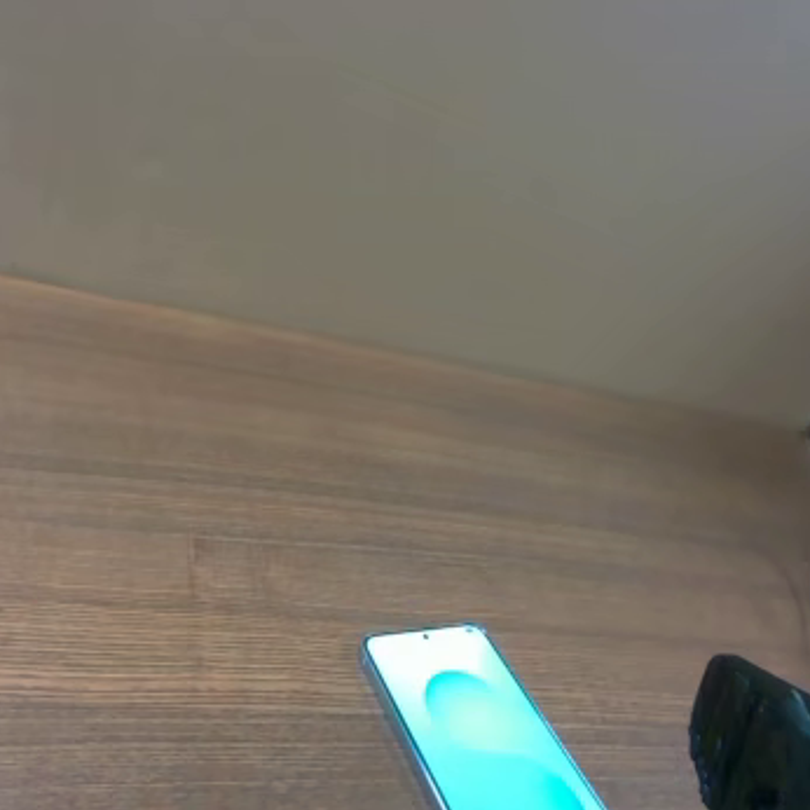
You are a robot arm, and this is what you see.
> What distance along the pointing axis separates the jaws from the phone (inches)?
5.4 inches
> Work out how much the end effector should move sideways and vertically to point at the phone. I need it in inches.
2.7 inches right, 7.5 inches down
